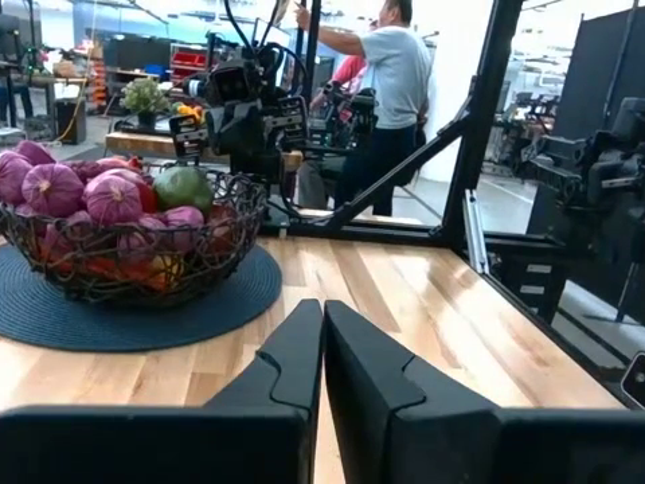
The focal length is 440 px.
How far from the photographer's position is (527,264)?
0.81 meters

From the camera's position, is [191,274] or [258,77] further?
[258,77]

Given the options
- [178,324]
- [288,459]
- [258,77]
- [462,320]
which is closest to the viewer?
[288,459]

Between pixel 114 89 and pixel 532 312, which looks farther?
pixel 114 89

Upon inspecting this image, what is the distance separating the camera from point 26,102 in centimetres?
483.5

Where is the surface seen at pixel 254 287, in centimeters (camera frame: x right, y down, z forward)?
(-8.6, 5.6, 53.9)

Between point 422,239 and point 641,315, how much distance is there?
2.39m

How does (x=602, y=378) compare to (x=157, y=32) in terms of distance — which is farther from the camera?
(x=157, y=32)

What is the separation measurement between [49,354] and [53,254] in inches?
3.67

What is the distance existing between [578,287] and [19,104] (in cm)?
599.6

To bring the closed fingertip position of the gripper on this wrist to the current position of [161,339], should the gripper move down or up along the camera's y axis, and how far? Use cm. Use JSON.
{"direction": "down", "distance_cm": 7.3}

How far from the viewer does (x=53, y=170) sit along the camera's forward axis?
385mm

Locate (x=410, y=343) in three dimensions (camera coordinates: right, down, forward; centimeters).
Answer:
(9.3, 10.8, 47.2)

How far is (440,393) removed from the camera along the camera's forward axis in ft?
0.21

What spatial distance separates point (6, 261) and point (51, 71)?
18.526ft

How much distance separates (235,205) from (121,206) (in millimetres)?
210

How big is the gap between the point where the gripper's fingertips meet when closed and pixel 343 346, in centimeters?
2.8

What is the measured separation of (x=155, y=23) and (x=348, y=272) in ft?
18.36

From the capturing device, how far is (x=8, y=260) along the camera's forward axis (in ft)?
1.67

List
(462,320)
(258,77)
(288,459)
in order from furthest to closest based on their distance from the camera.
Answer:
(258,77), (462,320), (288,459)

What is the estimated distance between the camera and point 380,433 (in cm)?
6.2

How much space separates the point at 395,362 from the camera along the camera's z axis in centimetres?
7.3

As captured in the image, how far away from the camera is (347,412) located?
0.08 meters

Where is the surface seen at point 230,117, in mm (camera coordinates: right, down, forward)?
(-130, -175, 604)

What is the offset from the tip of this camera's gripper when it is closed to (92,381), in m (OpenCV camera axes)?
(-0.189, 0.093, 0.228)

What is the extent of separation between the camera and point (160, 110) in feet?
5.95

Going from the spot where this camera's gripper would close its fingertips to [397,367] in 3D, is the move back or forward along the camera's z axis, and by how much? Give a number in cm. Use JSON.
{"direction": "back", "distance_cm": 3.9}
